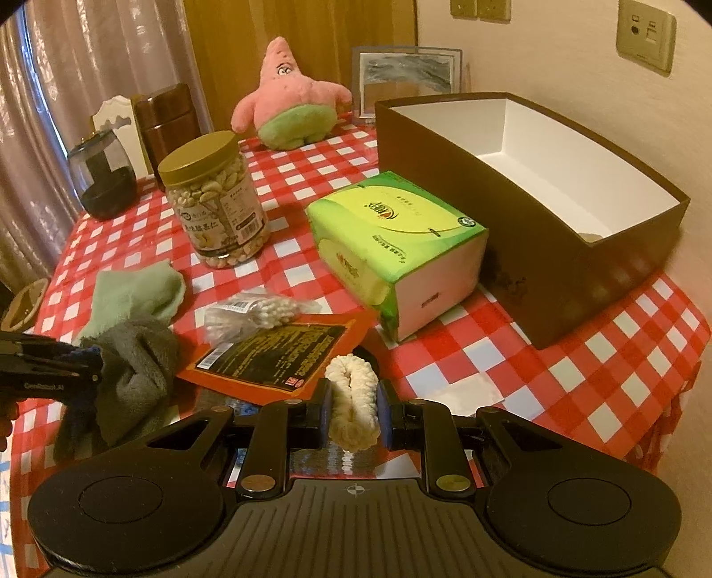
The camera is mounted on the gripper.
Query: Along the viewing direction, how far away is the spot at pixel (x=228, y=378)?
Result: 233 millimetres
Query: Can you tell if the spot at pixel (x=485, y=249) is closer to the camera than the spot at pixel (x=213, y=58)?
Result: Yes
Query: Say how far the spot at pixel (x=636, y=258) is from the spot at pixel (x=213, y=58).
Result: 764 millimetres
